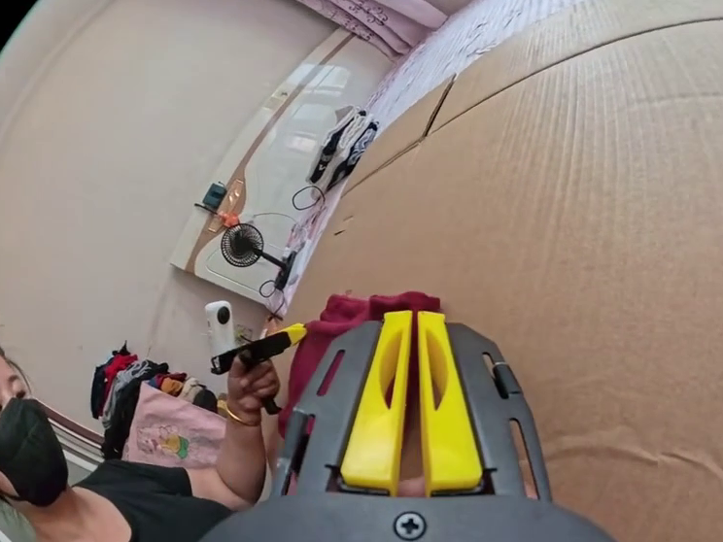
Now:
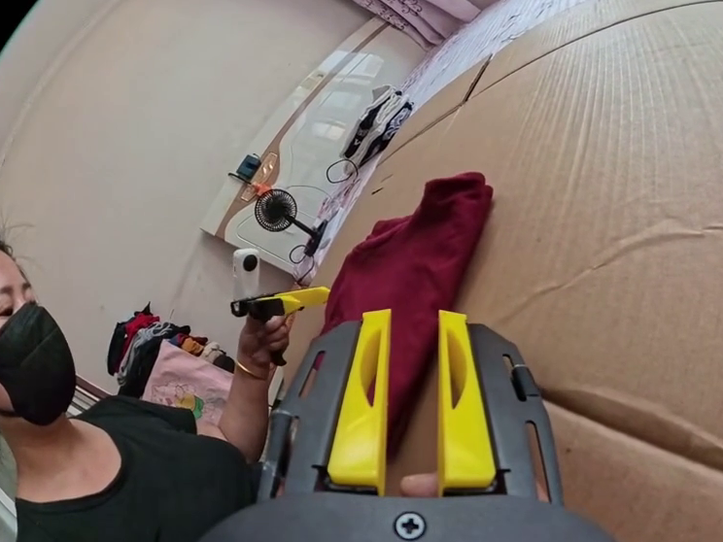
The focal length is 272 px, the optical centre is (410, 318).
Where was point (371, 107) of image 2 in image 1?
[334, 131]
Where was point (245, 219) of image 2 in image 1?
[213, 252]
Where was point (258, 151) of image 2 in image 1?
[224, 178]
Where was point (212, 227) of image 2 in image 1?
[181, 262]
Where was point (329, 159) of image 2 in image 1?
[297, 182]
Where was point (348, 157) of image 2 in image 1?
[314, 182]
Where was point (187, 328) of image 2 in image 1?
[165, 366]
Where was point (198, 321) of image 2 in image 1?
[176, 356]
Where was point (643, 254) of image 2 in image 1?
[596, 433]
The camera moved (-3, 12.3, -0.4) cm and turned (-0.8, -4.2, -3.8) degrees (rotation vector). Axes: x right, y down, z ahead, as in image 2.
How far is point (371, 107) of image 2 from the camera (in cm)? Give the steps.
Match in image 1: (334, 131)
Lens distortion: too large to triangulate
Depth by eye ≈ 116.9 cm
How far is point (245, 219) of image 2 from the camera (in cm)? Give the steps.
Match in image 1: (213, 252)
Lens distortion: too large to triangulate
Depth by eye ≈ 154.0 cm
